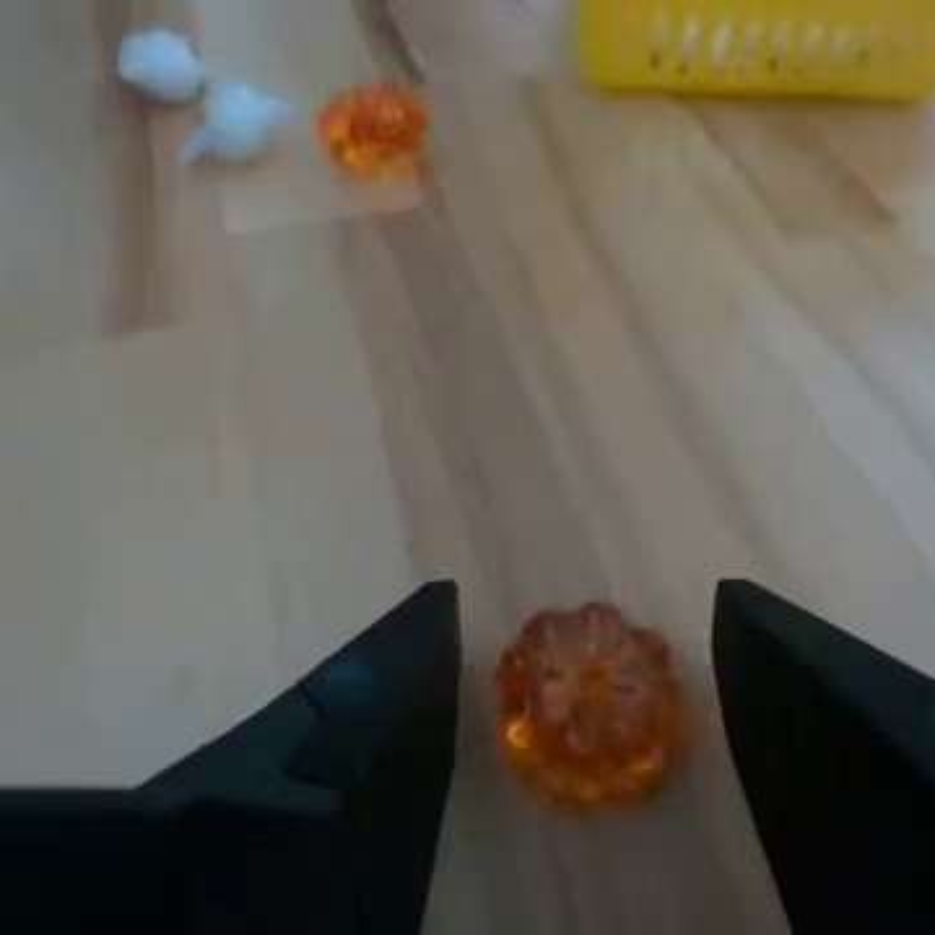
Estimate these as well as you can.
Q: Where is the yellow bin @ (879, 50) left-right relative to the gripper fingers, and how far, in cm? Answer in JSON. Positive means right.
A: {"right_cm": 8}
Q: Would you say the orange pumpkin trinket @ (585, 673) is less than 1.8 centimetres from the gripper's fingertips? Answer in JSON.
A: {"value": true}
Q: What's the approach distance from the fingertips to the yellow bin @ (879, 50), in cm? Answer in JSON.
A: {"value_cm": 12}
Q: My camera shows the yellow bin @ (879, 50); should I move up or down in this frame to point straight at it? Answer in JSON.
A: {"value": "up"}
